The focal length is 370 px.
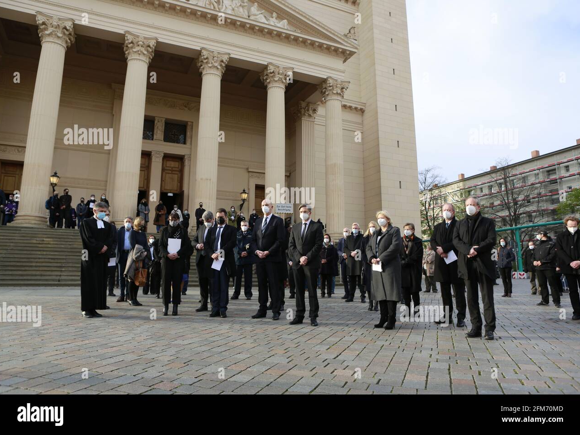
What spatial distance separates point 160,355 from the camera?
14.1ft

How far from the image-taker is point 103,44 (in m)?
22.7

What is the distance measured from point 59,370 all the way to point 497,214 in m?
66.0

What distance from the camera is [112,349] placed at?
4.55 meters

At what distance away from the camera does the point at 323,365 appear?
12.9 ft

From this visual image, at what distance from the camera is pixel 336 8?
3100 cm

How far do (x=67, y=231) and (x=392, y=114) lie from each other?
23.3m

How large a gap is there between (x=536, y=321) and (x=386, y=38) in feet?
91.3

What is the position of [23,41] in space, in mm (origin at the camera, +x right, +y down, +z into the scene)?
(-15732, -10420, 22105)

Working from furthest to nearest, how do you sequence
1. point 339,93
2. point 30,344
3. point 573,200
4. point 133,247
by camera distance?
point 573,200 → point 339,93 → point 133,247 → point 30,344

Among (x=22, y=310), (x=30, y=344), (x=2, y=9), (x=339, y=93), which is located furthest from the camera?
(x=339, y=93)

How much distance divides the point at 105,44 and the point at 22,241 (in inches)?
548

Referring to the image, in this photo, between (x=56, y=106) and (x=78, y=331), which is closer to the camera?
(x=78, y=331)

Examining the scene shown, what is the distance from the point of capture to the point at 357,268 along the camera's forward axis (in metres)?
11.1

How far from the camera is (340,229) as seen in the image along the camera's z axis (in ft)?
74.0

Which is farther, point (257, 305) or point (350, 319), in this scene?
point (257, 305)

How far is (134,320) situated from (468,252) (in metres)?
5.94

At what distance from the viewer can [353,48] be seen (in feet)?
79.9

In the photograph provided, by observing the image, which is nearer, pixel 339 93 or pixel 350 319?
pixel 350 319

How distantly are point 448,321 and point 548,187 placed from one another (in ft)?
216

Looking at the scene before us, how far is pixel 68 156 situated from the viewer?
2360 centimetres

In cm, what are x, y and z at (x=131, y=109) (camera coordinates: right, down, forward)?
(-811, -550, 1910)

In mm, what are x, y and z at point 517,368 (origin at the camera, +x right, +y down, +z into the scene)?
(2371, 1569, 3885)
